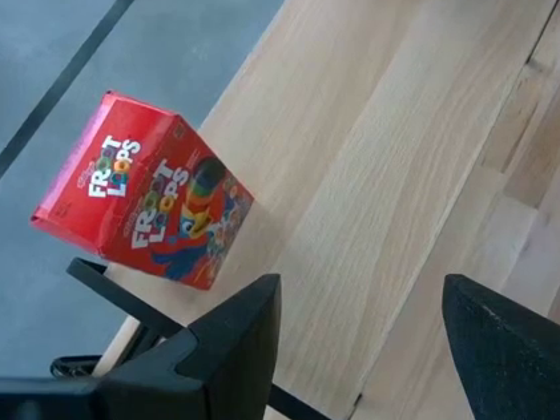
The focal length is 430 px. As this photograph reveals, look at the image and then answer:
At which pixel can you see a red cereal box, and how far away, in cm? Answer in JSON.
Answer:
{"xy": [146, 196], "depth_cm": 20.5}

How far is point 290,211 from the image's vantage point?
30.2 centimetres

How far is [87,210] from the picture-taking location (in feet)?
0.633

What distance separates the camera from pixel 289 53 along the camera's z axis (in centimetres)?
34.4

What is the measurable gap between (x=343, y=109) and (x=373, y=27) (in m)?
0.076

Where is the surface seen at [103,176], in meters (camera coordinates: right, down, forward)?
(-0.075, -0.014, 0.195)

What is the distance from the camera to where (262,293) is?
0.092 meters

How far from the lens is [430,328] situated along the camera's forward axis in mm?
391

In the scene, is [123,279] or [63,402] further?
[123,279]

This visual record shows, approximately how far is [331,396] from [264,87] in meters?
0.229

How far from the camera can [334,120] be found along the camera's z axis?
12.48 inches

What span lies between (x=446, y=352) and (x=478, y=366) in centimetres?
33.6

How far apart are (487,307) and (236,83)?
0.985 feet

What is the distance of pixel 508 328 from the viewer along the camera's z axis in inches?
2.77

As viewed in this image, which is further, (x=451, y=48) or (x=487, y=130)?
(x=451, y=48)

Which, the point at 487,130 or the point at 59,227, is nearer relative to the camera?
the point at 59,227

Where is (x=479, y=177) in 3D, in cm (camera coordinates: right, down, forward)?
(20.5, -3.4, 42.4)

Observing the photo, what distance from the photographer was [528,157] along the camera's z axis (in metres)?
0.417
